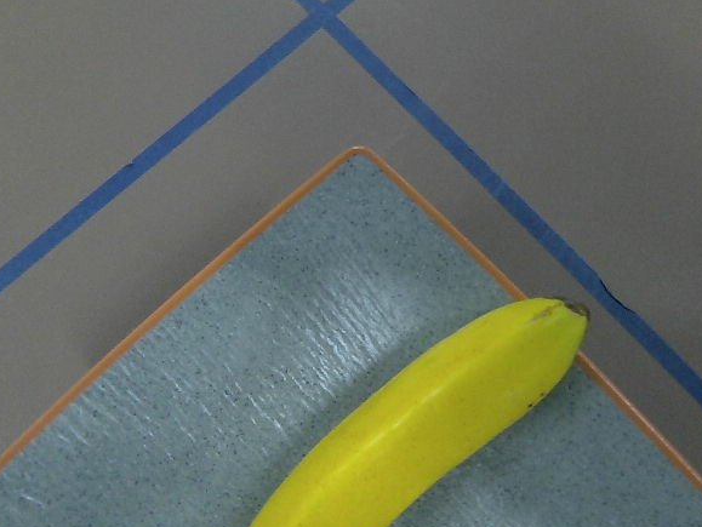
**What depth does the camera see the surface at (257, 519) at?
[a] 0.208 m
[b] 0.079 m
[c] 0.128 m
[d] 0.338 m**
[a] 0.208 m

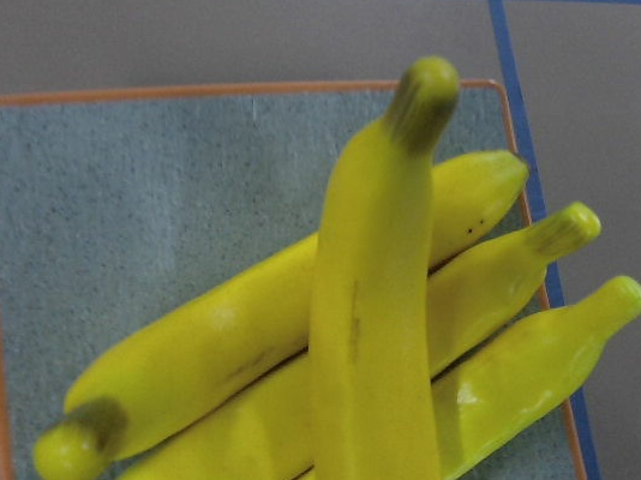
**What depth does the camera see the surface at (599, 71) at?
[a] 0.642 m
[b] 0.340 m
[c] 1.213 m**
[b] 0.340 m

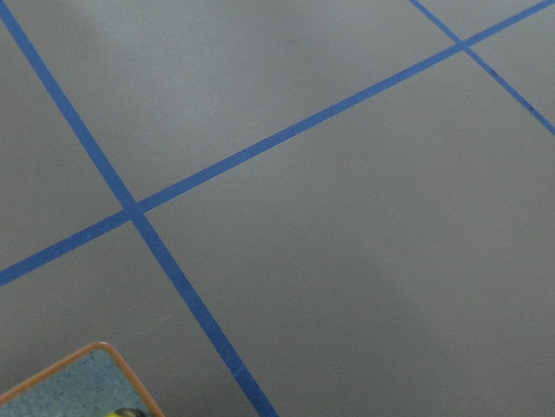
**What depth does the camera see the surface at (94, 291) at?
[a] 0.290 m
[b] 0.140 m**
[a] 0.290 m

